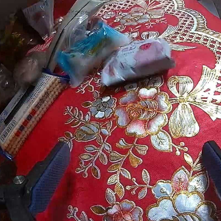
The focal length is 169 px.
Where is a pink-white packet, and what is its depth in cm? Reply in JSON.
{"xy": [138, 61], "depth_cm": 16.3}
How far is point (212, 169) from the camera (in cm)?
9.1
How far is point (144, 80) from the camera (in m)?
0.17
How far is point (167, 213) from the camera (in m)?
0.09
